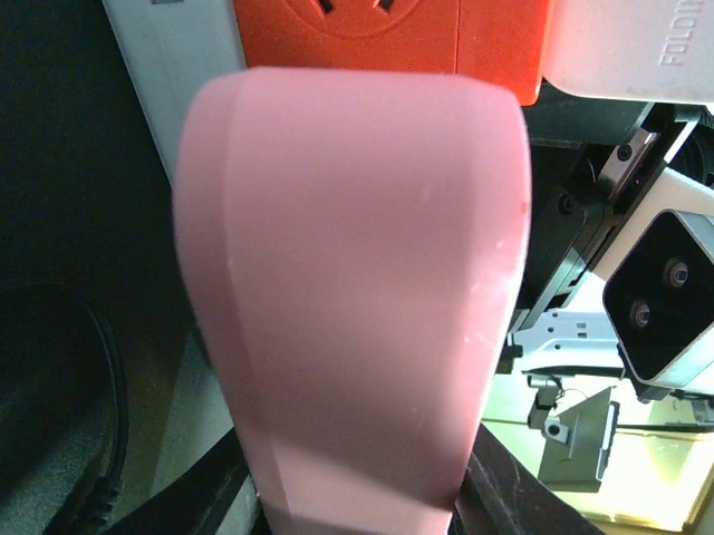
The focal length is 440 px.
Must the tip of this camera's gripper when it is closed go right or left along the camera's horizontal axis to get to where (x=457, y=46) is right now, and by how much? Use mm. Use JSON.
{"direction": "right", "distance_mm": 18}

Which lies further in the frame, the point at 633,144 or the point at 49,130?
the point at 633,144

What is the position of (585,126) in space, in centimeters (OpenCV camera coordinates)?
(6.7, -4.3, 12.8)

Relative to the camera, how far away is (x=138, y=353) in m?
0.105

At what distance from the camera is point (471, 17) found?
7.9 centimetres

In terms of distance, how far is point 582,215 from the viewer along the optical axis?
16.0 centimetres

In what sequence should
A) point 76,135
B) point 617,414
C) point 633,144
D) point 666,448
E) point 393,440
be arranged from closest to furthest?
1. point 393,440
2. point 76,135
3. point 633,144
4. point 617,414
5. point 666,448

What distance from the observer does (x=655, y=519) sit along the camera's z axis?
3.482 m

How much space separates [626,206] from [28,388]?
0.609 ft

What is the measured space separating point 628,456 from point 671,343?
13.207 ft

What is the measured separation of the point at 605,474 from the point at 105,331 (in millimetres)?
916

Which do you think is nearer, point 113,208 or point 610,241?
point 113,208

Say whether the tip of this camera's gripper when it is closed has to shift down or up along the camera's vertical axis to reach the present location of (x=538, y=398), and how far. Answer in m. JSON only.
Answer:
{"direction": "down", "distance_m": 0.246}

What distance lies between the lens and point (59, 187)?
0.081 meters

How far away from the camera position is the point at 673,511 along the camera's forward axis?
3441 millimetres

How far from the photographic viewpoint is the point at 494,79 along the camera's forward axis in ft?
0.279

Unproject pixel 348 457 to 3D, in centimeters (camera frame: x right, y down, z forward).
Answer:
(-0.1, 2.7, 6.3)

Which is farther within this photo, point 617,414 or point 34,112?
point 617,414

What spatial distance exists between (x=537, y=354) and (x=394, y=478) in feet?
1.533

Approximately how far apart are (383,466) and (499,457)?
0.064ft

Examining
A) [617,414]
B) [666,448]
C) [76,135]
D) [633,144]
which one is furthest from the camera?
[666,448]

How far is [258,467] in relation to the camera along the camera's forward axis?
6.8 cm

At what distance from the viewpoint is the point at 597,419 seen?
0.847m

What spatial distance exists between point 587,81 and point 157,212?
0.349ft

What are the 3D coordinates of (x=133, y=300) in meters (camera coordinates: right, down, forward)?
(-0.053, 0.007, 0.102)

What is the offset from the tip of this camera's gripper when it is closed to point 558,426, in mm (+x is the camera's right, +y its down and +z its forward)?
(454, 320, 892)

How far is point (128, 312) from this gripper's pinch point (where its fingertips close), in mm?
59
